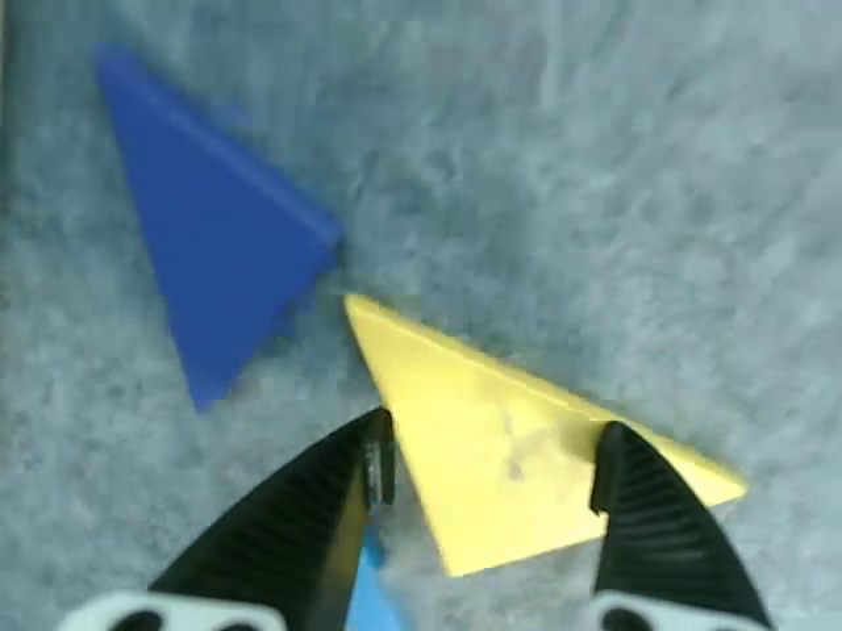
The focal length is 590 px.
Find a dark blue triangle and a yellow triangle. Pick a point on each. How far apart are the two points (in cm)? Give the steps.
Dark blue triangle: pixel (212, 237), depth ≈ 9.6 cm
Yellow triangle: pixel (513, 434), depth ≈ 11.2 cm
Gap across the image ≈ 6.2 cm
Depth gap = 11.2 − 9.6 = 1.6 cm
Straight-line distance = √(gap across the image² + depth gap²) = √(6.2² + 1.6²) = 6.4 cm
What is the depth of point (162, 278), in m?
0.10
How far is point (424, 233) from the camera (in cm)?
10.4
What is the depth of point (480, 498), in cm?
11.8
